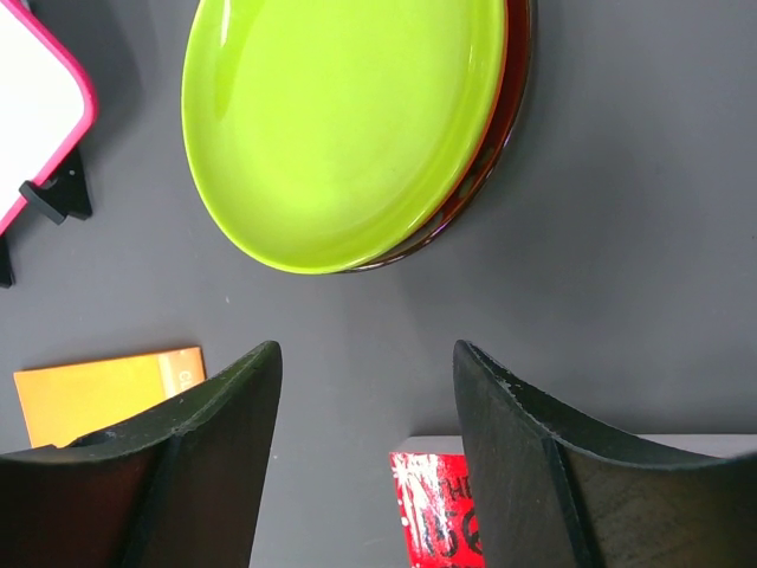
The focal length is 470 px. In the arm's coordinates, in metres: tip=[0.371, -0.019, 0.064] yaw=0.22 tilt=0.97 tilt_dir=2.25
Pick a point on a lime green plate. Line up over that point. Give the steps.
Lime green plate: pixel (335, 115)
Where the gripper would land: (431, 334)
Error right in the image ≈ -0.035 m
Error up in the image ≈ 0.088 m
Image right, in the arm's axes = (cos(yaw), sin(yaw)) = (cos(0.22), sin(0.22)) = (0.976, 0.218)
Image up, in the arm's axes = (-sin(yaw), cos(yaw)) = (-0.218, 0.976)
Move = error right · image right + error up · image up = -0.035 · (0.976, 0.218) + 0.088 · (-0.218, 0.976) = (-0.053, 0.078) m
Target = tip + move = (0.371, -0.019) + (-0.053, 0.078) = (0.318, 0.059) m
Length of the move = √((-0.053)² + 0.078²) = 0.094 m
Lined up before moving (within 0.02 m)? 0.094 ≥ 0.02, so no
